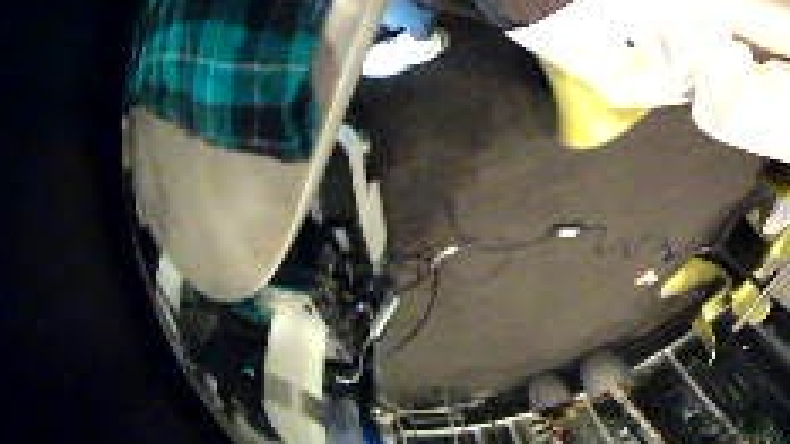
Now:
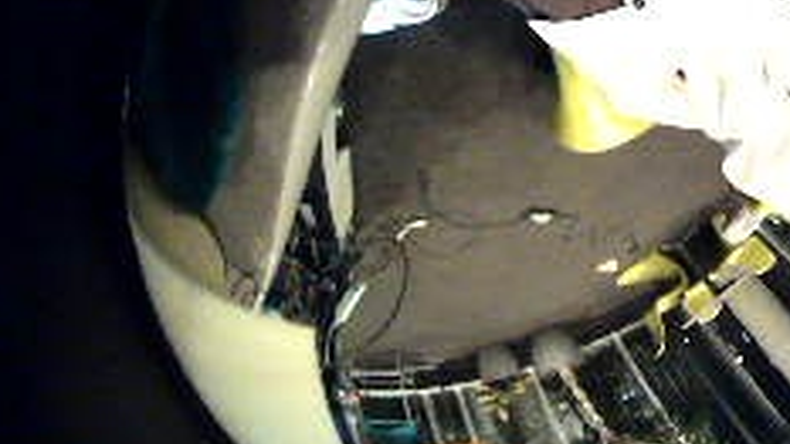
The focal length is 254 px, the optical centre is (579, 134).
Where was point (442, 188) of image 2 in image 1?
[468, 213]
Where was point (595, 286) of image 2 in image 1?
[637, 300]
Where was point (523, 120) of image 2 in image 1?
[536, 138]
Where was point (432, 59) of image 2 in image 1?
[444, 92]
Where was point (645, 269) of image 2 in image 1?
[686, 275]
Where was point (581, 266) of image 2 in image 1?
[619, 280]
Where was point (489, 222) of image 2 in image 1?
[518, 242]
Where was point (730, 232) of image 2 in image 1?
[767, 224]
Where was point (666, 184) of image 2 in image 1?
[690, 184]
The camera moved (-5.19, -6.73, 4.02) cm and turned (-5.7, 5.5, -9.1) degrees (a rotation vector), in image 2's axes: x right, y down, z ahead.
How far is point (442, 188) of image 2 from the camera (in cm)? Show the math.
Match in image 1: (468, 213)
Lens distortion: too large to triangulate
Depth by eye ≈ 93.9 cm
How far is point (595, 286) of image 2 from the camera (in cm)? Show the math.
Match in image 1: (637, 300)
Lens distortion: too large to triangulate
Depth by eye ≈ 210.9 cm
